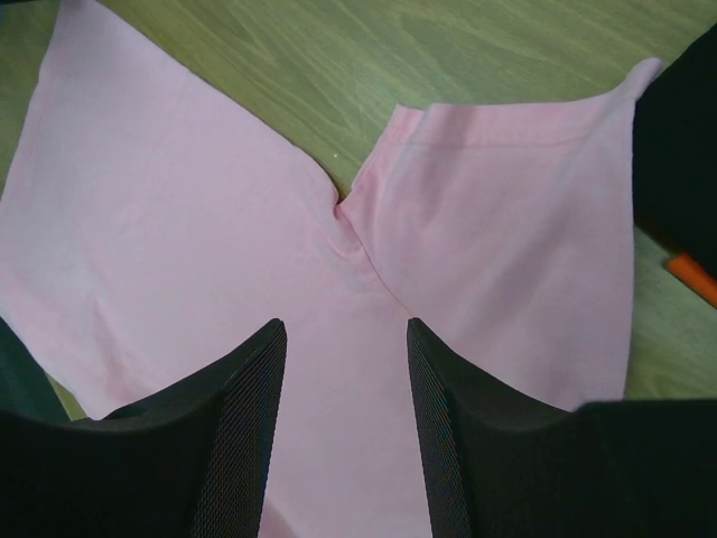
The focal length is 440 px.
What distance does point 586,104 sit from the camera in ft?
0.73

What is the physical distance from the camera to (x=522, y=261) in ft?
0.78

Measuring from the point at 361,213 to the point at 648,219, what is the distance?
0.15 metres

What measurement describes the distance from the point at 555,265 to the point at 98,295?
381mm

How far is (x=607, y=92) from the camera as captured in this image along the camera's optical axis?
21.6 centimetres

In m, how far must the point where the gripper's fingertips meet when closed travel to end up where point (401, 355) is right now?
0.13

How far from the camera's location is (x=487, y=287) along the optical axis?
0.810 ft

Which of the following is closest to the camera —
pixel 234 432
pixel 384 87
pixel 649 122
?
pixel 234 432

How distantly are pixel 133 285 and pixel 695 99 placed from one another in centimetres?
39.6

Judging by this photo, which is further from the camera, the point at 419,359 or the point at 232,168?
the point at 232,168

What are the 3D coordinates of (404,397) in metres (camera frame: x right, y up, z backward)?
(0.027, -0.076, -0.270)

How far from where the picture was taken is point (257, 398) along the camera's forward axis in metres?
0.11

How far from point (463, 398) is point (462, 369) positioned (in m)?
0.02

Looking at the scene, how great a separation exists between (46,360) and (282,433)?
0.29 m

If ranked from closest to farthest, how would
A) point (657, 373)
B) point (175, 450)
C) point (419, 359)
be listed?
point (175, 450), point (419, 359), point (657, 373)

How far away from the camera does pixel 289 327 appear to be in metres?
0.31

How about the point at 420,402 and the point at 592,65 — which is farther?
the point at 592,65

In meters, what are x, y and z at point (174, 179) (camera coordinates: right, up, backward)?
(-0.151, 0.075, -0.357)

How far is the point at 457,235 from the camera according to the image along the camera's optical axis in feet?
0.83

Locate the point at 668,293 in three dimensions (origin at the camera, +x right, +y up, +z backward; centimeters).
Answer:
(14.8, -1.0, -21.1)

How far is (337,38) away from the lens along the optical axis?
28.9 centimetres

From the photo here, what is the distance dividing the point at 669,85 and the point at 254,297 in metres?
0.27

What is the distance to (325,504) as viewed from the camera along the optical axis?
0.30 metres

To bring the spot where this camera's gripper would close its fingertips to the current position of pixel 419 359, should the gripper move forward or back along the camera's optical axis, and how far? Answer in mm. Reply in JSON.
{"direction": "back", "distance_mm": 30}

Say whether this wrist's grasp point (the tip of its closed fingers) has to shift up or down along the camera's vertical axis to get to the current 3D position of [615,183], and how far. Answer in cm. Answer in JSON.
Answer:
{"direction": "up", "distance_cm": 5.8}

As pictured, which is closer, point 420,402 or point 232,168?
point 420,402

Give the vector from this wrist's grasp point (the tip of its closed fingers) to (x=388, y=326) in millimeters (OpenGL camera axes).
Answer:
(22, -14, -126)
